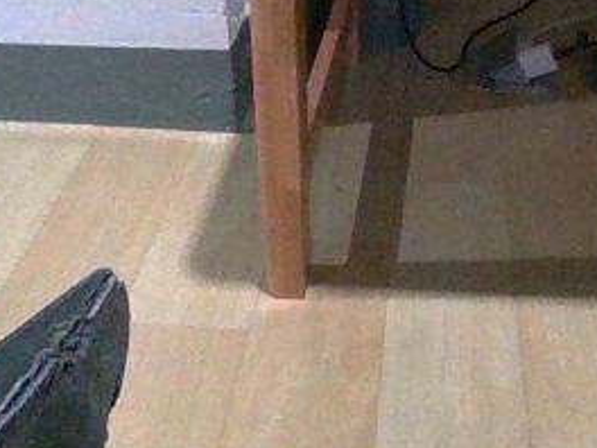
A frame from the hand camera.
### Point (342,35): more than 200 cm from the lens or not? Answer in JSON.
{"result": false}

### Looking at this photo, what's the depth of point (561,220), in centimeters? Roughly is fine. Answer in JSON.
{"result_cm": 92}

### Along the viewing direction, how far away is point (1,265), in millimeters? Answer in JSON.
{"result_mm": 934}

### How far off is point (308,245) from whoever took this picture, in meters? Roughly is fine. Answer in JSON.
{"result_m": 0.84}

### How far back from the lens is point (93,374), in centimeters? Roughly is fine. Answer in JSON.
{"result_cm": 9}

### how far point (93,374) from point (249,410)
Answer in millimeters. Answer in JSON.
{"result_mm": 678}

